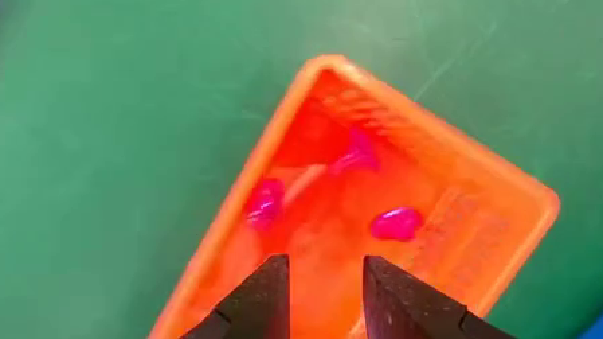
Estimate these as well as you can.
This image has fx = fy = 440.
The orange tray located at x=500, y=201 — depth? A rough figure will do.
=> 18 centimeters.
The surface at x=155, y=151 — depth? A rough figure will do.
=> 20 centimeters.
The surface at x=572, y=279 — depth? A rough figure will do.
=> 25 centimeters.
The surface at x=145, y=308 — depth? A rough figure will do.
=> 21 centimeters.
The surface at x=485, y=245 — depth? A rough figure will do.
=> 19 centimeters.
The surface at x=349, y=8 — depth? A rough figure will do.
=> 20 centimeters.
